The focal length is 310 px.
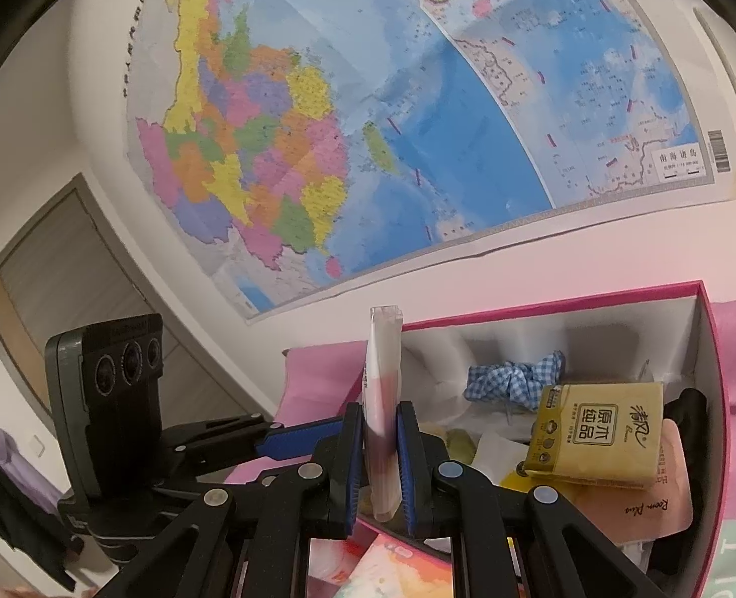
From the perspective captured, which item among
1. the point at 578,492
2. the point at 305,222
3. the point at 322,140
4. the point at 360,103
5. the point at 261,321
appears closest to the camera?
the point at 578,492

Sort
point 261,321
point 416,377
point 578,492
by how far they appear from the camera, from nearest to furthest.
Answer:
point 578,492 < point 416,377 < point 261,321

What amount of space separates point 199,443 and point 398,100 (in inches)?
10.47

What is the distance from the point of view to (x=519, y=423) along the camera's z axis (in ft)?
0.624

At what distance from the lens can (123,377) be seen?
10.9 cm

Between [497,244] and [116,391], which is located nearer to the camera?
[116,391]

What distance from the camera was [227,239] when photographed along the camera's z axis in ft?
1.720

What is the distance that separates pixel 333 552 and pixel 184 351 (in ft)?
4.546

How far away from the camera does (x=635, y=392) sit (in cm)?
10.6

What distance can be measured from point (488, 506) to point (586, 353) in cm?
19.0

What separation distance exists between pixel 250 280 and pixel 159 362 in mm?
457

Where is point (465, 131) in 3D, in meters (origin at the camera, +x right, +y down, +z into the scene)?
(0.067, -0.121, 0.191)

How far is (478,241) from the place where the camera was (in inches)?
9.70

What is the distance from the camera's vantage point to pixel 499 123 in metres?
0.172

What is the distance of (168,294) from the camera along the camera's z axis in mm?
1252

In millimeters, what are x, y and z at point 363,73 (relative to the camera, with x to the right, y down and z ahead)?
(-5, -178, 197)

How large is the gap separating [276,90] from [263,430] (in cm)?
29.8

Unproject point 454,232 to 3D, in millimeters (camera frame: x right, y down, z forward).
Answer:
(73, -58, 256)

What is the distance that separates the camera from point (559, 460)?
0.115 meters

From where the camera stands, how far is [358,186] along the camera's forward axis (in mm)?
281

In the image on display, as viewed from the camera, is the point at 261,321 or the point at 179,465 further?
the point at 261,321

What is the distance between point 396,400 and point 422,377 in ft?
0.773
